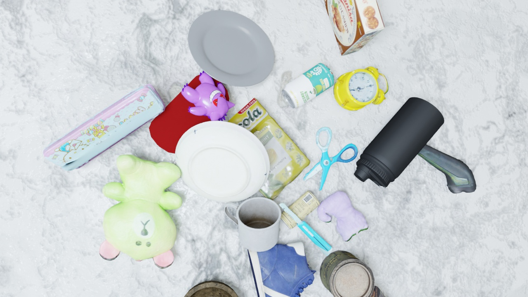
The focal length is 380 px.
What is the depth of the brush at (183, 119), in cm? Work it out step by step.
Edge pixels: (149, 133), (200, 83)
Physical span across the view ≈ 14.3 cm
Apparent span = √((200 - 149)² + (133 - 83)²) = 71 px
Distance from the camera = focal length × physical span / apparent span = 380 × 14.3 / 71 = 76.5 cm
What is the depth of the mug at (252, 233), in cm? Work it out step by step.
Edge pixels: (225, 212), (281, 212)
Physical span across the view ≈ 10.9 cm
Apparent span = 281 - 225 = 56 px
Distance from the camera = focal length × physical span / apparent span = 380 × 10.9 / 56 = 74.0 cm
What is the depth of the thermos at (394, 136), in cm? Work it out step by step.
Edge pixels: (430, 103), (362, 181)
Physical span across the view ≈ 21.2 cm
Apparent span = √((430 - 362)² + (181 - 103)²) = 103 px
Distance from the camera = focal length × physical span / apparent span = 380 × 21.2 / 103 = 78.2 cm
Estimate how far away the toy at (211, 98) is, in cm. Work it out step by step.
Edge pixels: (182, 89), (225, 119)
Physical span across the view ≈ 9.8 cm
Apparent span = √((225 - 182)² + (119 - 89)²) = 52 px
Distance from the camera = focal length × physical span / apparent span = 380 × 9.8 / 52 = 71.6 cm
